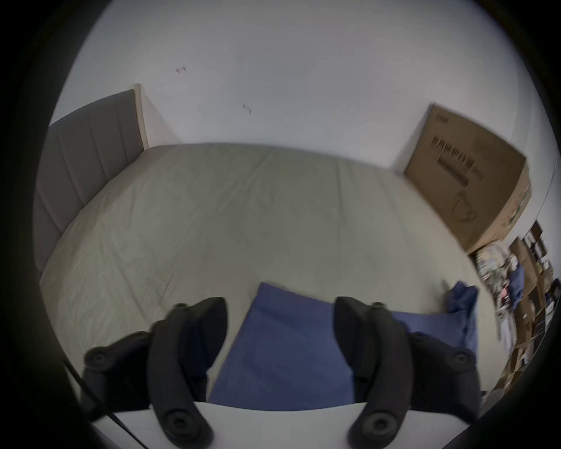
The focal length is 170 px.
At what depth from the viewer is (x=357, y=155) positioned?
763mm

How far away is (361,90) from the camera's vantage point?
1.710ft

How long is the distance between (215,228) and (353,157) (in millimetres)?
775

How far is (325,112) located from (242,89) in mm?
385

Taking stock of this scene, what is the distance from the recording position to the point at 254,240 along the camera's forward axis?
0.308 metres

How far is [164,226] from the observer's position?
0.977 ft

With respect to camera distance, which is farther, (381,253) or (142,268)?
(381,253)

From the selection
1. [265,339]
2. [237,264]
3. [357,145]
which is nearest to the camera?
[265,339]

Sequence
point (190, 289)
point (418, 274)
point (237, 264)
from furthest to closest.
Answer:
point (418, 274)
point (237, 264)
point (190, 289)

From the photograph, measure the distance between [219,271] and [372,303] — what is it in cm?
26.5

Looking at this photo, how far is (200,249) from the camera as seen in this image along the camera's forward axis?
0.275 m

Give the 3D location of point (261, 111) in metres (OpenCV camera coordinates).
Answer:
(-0.087, -0.506, 0.627)

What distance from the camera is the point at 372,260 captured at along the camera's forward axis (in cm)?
30.7

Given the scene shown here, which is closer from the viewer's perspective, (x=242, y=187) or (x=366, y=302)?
(x=366, y=302)

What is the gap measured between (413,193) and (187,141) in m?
1.117

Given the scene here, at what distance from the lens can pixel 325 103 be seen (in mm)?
589

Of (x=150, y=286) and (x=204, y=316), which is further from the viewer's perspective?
(x=150, y=286)

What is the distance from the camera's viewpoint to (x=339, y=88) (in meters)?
0.531

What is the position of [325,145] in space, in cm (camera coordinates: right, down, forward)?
(21.7, -39.1, 73.8)

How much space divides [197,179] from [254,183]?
0.168 metres

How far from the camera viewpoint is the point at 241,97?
0.574 meters

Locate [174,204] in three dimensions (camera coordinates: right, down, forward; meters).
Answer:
(-0.257, -0.050, 0.346)

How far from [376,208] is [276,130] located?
1.817 feet
